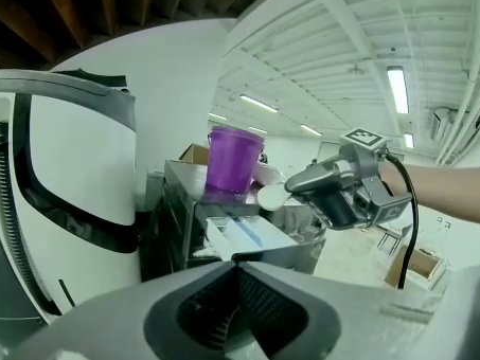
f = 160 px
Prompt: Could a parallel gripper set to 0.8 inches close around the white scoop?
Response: nope

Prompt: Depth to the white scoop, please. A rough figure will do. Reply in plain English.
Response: Judging by eye, the white scoop is 10 inches from the camera.

